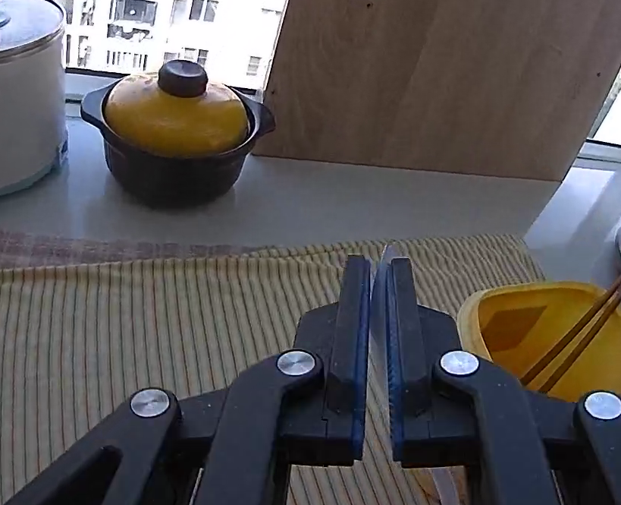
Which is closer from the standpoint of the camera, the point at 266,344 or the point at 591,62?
the point at 266,344

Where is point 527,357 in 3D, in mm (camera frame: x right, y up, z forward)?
(168, -90, 340)

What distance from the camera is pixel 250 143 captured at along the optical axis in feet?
1.431

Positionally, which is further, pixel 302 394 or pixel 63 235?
pixel 63 235

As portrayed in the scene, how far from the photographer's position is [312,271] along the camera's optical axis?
438 millimetres

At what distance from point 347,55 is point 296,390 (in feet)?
1.572

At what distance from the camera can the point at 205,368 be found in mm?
342

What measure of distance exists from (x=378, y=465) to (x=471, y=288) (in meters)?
0.233

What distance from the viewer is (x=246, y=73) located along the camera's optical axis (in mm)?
596

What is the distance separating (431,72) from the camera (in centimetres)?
53.0

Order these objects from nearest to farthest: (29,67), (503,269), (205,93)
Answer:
(29,67), (205,93), (503,269)

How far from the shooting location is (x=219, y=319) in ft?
1.238

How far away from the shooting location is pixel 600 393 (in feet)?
0.222

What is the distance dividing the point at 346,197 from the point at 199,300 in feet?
0.779

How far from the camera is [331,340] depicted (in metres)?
0.093

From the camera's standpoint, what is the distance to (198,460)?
0.076 m

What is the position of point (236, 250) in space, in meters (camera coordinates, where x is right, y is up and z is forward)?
(-0.070, 0.001, 0.438)

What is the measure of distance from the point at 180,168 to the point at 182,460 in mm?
362

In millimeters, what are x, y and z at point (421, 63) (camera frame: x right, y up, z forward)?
(132, 225, 518)

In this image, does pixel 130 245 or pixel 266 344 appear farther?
pixel 130 245

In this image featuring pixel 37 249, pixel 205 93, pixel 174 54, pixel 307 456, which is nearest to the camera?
pixel 307 456

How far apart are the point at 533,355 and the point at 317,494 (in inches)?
7.70

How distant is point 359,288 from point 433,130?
538 mm
